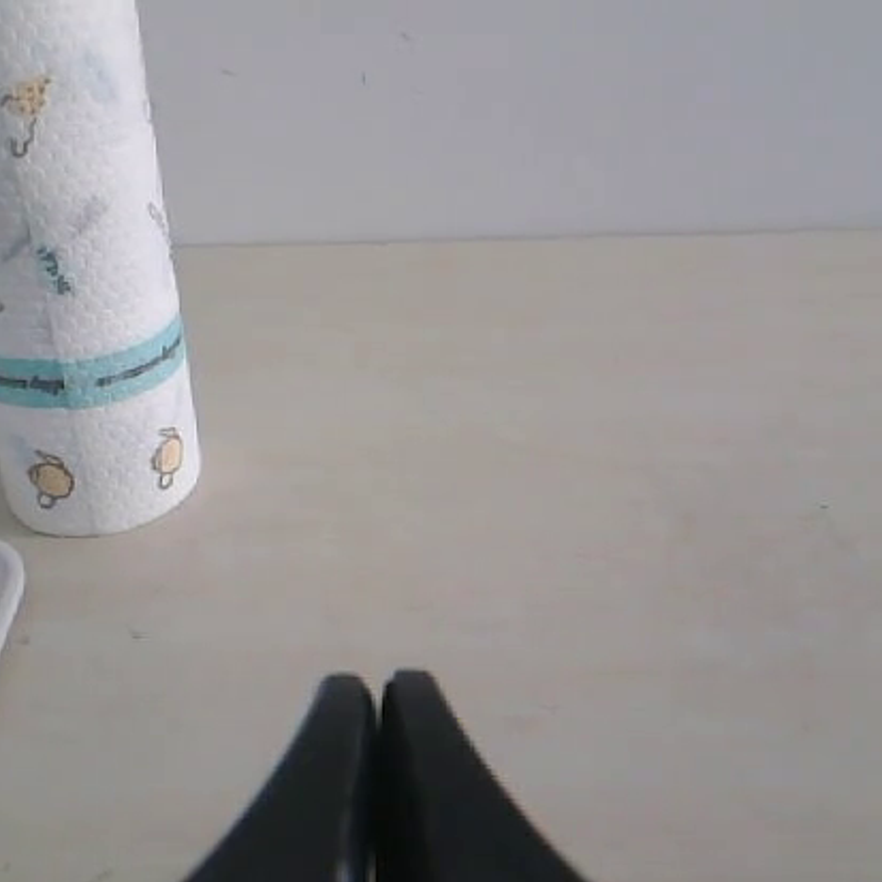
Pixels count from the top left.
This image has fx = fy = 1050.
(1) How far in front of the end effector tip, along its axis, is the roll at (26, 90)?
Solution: 25.4 cm
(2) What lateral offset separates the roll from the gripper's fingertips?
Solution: left 11.0 cm
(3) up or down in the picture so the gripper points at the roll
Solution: up
